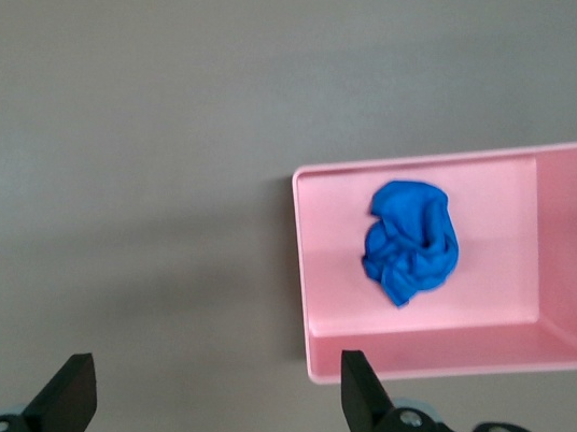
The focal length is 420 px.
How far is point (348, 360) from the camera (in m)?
0.140
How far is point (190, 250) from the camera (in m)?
0.551
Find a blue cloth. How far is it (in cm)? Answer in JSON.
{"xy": [411, 246], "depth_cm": 49.3}
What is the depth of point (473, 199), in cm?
51.9
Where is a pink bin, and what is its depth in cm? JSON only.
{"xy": [509, 311], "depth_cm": 53.4}
